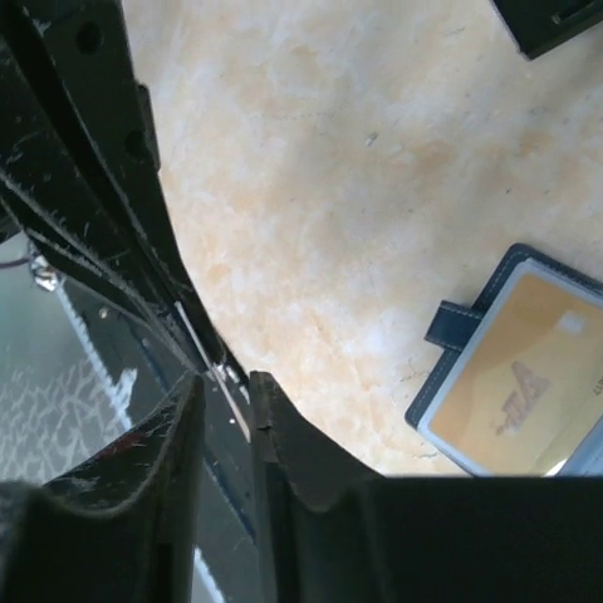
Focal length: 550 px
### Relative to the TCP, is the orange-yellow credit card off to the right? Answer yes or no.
yes

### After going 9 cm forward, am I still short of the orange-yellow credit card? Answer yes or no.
no

